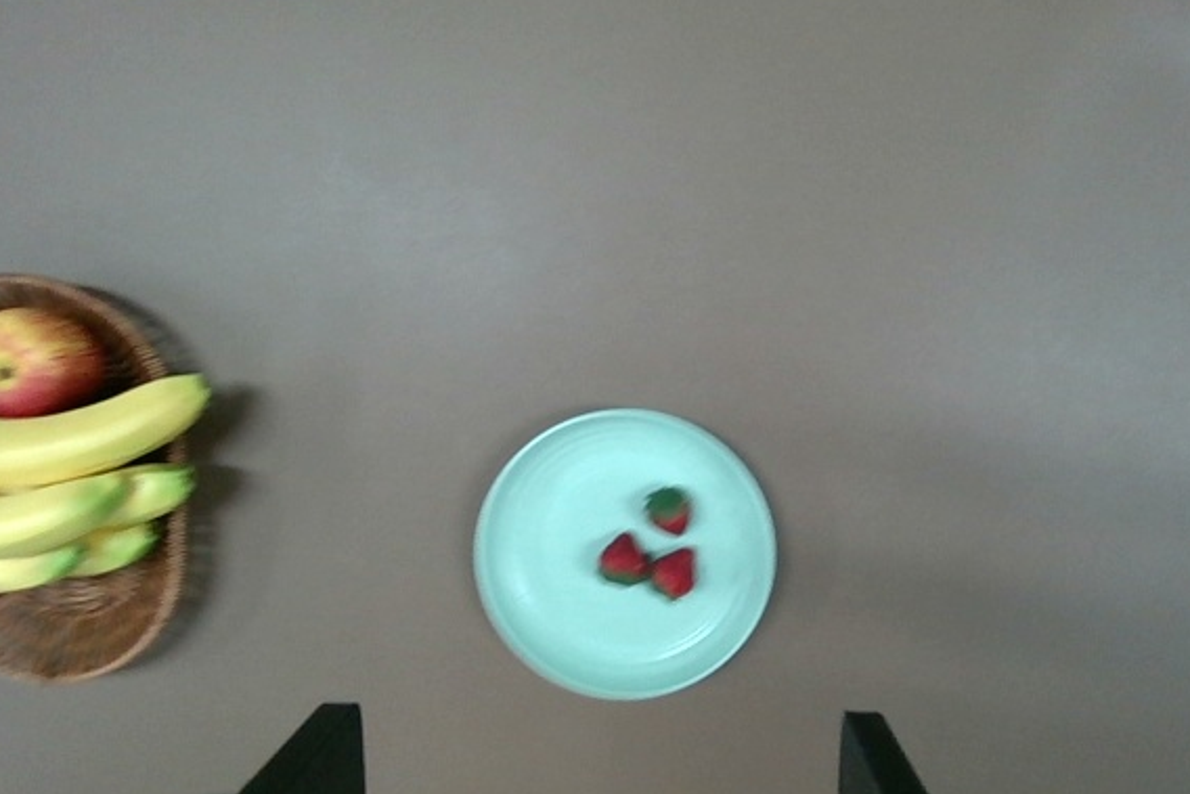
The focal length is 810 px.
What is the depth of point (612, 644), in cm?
57.0
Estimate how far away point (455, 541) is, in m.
0.57
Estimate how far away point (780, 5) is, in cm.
51.5
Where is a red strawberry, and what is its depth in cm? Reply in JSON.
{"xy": [627, 566], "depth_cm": 53.6}
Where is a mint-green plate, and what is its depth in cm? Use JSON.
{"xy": [602, 640], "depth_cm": 57.1}
